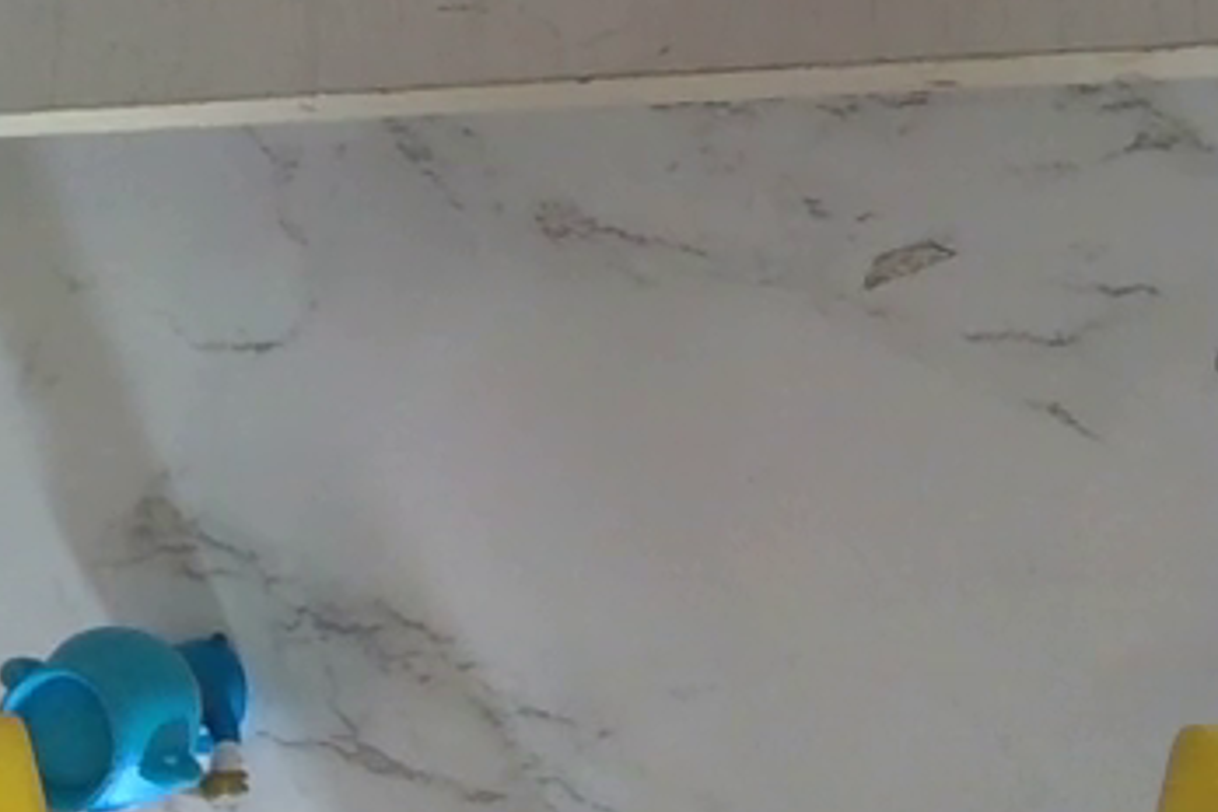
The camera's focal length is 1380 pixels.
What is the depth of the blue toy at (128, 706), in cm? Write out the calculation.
True size: about 2.8 cm
Endpoints: (103, 628), (160, 801)
Apparent size = sqrt((160 - 103)^2 + (801 - 628)^2) = 182 px
Depth = focal length * true size / apparent size = 1380 * 2.8 / 182 = 21.2 cm
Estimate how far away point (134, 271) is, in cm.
26.3
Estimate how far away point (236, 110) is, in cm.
18.8
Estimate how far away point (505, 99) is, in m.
0.179
